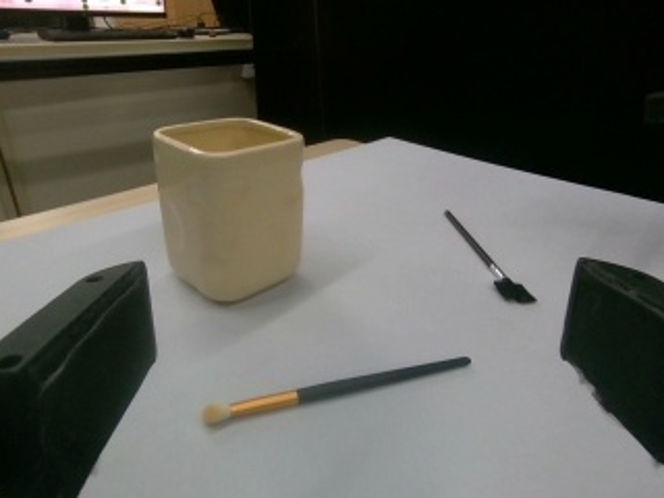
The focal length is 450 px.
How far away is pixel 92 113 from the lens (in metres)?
1.390

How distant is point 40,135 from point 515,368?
1.471 meters

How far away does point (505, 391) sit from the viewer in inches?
10.18

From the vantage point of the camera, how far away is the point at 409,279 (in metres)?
0.360

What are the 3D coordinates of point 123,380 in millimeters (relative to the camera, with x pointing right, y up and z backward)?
(-37, -23, -78)

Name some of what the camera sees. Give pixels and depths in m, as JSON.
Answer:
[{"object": "gold ferrule", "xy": [266, 403], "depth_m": 0.232}, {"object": "cup", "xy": [229, 206], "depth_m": 0.271}]

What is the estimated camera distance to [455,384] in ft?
0.854

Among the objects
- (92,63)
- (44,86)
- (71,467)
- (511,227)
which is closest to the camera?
(71,467)

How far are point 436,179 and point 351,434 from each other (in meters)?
0.412

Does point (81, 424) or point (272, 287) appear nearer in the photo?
point (81, 424)

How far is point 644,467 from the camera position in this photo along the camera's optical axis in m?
0.220

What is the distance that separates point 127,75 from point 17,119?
364mm

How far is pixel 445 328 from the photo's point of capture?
0.307 meters

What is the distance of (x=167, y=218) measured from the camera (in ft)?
1.011

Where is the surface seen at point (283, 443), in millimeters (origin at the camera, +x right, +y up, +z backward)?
(-24, -95, -218)

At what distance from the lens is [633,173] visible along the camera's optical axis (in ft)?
3.359

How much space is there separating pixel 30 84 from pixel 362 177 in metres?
1.178

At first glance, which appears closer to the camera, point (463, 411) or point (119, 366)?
point (119, 366)
